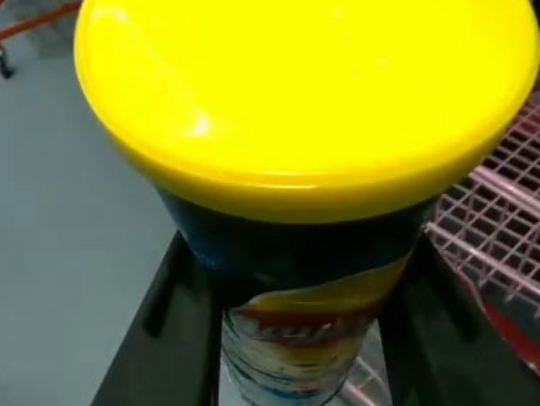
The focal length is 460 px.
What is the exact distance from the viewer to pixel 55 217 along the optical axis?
1226mm

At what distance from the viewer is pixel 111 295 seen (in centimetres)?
107.2

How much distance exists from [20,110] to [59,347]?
0.882 m

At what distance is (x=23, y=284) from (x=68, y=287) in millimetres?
118

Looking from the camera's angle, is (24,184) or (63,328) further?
(24,184)

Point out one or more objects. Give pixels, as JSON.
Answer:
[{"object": "can", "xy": [305, 84]}]

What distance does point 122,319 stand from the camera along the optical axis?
3.382 feet

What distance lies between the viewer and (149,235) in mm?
1174

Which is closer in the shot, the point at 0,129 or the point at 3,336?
the point at 3,336

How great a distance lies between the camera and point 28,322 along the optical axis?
103.8 centimetres

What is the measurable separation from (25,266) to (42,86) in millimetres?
725

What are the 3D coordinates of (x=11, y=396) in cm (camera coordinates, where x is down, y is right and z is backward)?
(41.6, -55.4, -94.5)

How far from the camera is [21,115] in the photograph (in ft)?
4.854

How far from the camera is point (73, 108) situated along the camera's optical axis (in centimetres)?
148.0

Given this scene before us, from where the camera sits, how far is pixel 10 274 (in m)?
1.118

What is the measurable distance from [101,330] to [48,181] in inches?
20.61

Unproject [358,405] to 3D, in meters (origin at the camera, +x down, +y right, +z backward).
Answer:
(0.407, 0.178, -0.902)
